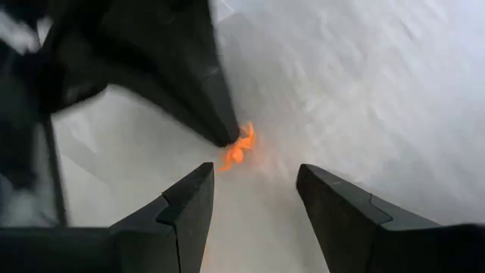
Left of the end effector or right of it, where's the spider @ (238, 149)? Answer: Going by the photo, left.
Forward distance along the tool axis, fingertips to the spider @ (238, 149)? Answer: Close to 2.8 centimetres.
